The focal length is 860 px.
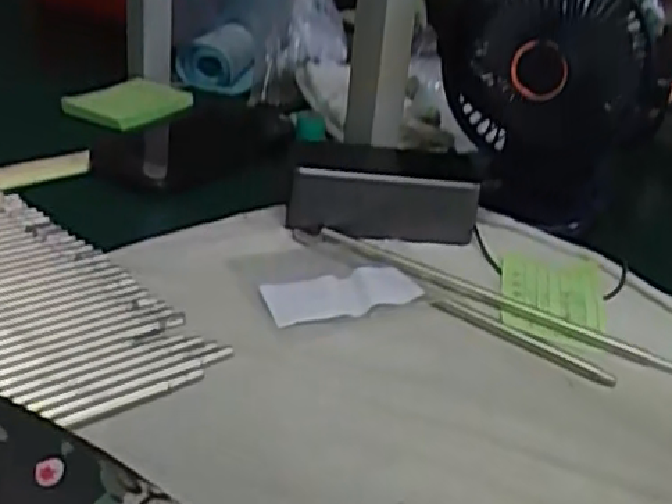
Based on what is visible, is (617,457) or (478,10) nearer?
(617,457)

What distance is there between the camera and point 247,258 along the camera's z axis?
1.751 feet

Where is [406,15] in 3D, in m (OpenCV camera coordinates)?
(0.049, -0.167, 0.606)

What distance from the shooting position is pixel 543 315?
52.2 cm

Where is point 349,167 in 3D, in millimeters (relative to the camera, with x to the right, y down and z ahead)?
(9, -57, 576)

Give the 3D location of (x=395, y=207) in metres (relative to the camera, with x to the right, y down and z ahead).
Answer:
(0.040, -0.030, 0.584)

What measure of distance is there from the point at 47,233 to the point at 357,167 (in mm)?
201

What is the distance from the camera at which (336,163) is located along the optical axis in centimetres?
57.2

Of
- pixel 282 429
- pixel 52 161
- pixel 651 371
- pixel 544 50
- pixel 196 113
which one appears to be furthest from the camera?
pixel 196 113

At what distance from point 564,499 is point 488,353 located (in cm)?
10.8

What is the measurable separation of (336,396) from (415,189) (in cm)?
19.5

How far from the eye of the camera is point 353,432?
0.406m

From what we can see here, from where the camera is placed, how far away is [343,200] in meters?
0.572

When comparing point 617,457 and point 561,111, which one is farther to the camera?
point 561,111

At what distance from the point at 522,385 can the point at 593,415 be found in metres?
0.039

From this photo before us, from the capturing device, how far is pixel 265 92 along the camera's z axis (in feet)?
2.625

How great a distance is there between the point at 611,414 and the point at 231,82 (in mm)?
558

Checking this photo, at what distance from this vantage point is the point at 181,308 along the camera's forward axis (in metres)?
0.488

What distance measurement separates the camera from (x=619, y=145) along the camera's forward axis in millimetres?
635

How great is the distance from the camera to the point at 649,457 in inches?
16.69

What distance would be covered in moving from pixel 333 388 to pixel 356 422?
0.028 meters

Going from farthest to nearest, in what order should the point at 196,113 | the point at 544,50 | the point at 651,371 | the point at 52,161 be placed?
the point at 196,113, the point at 52,161, the point at 544,50, the point at 651,371

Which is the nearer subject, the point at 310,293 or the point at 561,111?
the point at 310,293
